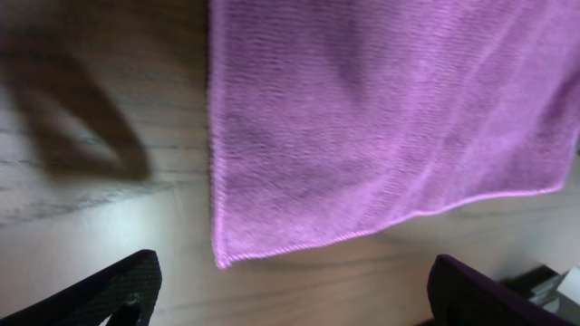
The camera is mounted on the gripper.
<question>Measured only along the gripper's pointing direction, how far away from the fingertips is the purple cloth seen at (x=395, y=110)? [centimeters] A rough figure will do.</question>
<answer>7 centimeters.</answer>
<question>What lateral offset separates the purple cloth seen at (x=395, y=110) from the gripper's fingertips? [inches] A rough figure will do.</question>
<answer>Right by 2 inches.</answer>
